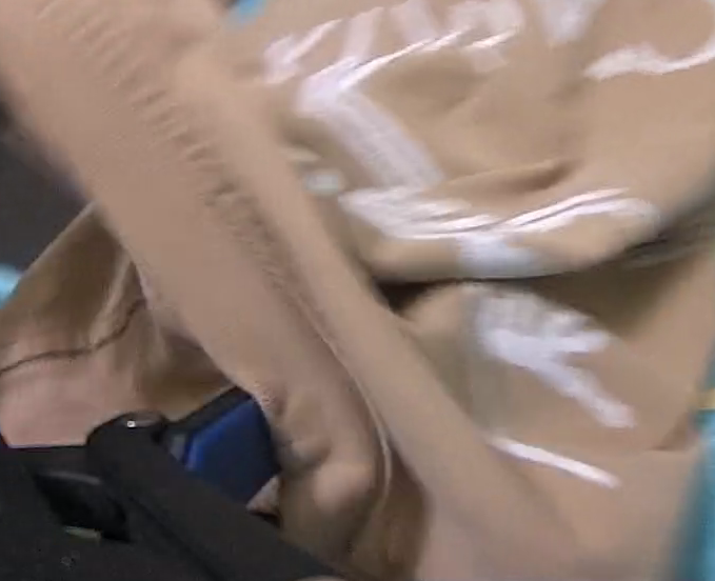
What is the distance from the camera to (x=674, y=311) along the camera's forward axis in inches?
8.37

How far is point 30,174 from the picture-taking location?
119.3 centimetres

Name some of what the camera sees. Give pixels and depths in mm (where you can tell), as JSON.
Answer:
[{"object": "sleeve", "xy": [173, 167], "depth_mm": 131}, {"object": "sweatshirt", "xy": [520, 41]}]

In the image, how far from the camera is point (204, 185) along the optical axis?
0.131 m

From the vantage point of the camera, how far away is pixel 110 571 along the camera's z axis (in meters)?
0.065

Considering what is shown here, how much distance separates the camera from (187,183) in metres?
0.131

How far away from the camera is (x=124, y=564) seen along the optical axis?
6.6 centimetres

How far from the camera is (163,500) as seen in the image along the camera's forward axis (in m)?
0.080
